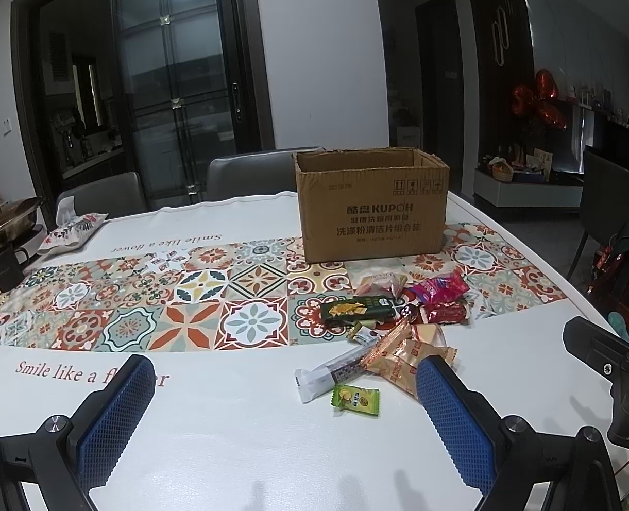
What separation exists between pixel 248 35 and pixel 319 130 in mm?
609

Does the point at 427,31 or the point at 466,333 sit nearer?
the point at 466,333

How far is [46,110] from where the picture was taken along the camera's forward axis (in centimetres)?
135.7

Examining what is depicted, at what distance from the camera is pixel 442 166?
43.5 cm

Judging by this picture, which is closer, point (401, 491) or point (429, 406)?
point (429, 406)

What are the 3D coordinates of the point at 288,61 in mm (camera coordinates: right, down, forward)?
(-106, -941, 1322)

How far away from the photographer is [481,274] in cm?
45.1

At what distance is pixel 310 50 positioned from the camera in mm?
1305

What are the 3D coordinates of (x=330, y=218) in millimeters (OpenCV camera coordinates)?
(25, -54, 467)

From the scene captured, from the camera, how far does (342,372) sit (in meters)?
0.293

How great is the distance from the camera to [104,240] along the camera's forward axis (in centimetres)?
68.2

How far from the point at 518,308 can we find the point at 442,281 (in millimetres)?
124

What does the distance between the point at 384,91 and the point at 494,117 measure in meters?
1.456

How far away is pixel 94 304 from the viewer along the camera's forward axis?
434mm

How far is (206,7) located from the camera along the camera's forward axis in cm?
120.8

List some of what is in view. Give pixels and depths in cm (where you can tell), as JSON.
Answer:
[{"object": "small green packet", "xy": [356, 400], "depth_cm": 26.2}, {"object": "long white bar", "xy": [330, 373], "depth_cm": 29.0}, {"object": "patterned runner", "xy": [186, 299], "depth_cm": 43.9}, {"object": "open cardboard box", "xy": [372, 206], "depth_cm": 45.9}, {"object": "white table", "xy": [212, 443], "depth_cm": 23.8}, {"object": "hot pot", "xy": [1, 226]}]

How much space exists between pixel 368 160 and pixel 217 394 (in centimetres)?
46.6

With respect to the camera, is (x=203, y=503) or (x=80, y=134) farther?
(x=80, y=134)
